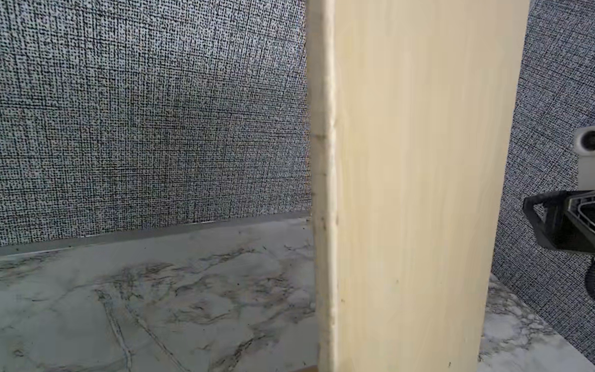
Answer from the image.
(1) Say which is more distant from the camera: point (x=390, y=347) or point (x=351, y=239).
A. point (x=390, y=347)
B. point (x=351, y=239)
Solution: A
(2) I'd like the distance from the camera to point (x=459, y=160).
A. 0.11 meters
B. 0.19 meters
Solution: B
(3) Measure the straight-line distance from point (x=322, y=10) to point (x=459, y=160).
A. 0.14 meters
B. 0.25 meters
Solution: A
(4) Which sits closer to the camera, point (x=322, y=10) or point (x=398, y=124), in this frame?
A. point (x=398, y=124)
B. point (x=322, y=10)
Solution: B
(5) Camera distance of point (x=418, y=77)?
A. 0.29 meters
B. 0.63 meters
C. 1.36 meters
D. 0.13 meters
Solution: D
(6) Need depth of point (x=263, y=275) from the camera.
A. 0.29 meters
B. 0.54 meters
C. 0.15 meters
Solution: B
(7) How distant is point (x=351, y=239) from point (x=418, y=77)?
A. 0.07 meters
B. 0.25 meters
C. 0.13 meters
D. 0.49 meters
Solution: A
